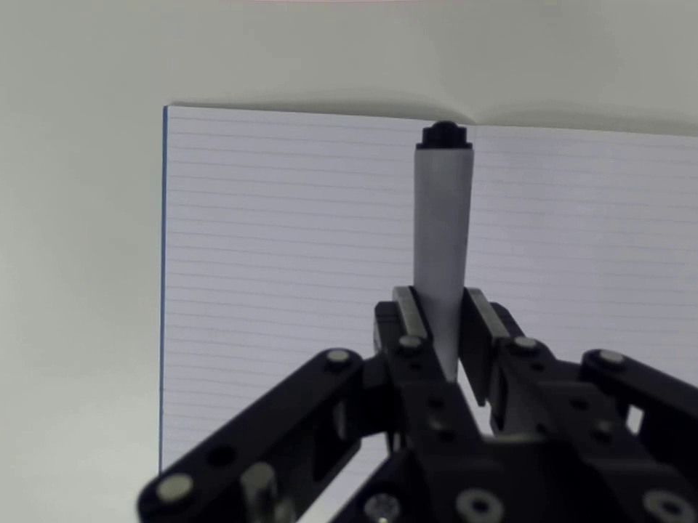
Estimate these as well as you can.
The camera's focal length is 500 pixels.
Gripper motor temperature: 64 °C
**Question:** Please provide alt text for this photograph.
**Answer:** A black robotic gripper holds a pale cylindrical object with a dark tip above an open notebook.

**Question:** Taking point (531, 414) as the reference, how far behind it is point (572, 159) in depth?
**Answer:** 17.3 centimeters.

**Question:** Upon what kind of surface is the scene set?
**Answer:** A plain, pale surface.

**Question:** Tell me the distance from the viewpoint to point (290, 115).
**Answer:** 27.4 centimeters.

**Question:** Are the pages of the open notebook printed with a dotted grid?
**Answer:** No, they have ruled lines.

**Question:** how much behind the marker near (441, 219) is the book near (289, 239)
**Answer:** 13.7 centimeters.

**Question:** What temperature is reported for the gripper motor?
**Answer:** The gripper motor temperature is reported as 64 °C.

